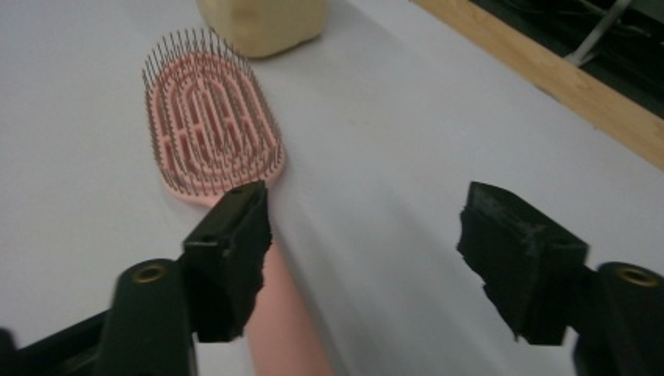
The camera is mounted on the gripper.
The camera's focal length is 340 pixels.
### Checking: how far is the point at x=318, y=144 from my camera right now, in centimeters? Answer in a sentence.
The photo places the point at x=318, y=144 at a depth of 22.5 cm.

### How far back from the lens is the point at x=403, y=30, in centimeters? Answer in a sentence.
As far as I can tell, the point at x=403, y=30 is 30.8 cm from the camera.

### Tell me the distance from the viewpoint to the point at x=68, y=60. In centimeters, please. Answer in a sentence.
Measured from the camera, the point at x=68, y=60 is 24.1 cm away.

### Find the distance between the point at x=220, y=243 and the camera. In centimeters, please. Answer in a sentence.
The point at x=220, y=243 lies at roughly 6.8 cm from the camera.

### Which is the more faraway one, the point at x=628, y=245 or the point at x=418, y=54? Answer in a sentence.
Depth comparison of the point at x=628, y=245 and the point at x=418, y=54: the farther is the point at x=418, y=54.

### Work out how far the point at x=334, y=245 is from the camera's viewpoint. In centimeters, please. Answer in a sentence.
The point at x=334, y=245 sits 18.8 cm from the camera.

